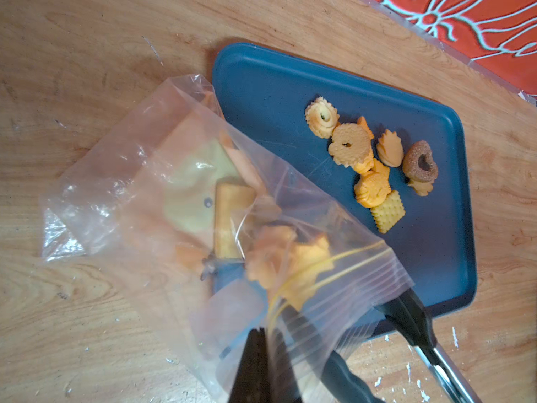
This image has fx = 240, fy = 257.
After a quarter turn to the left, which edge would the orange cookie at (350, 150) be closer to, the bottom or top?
Top

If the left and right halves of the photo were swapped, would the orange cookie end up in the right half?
No

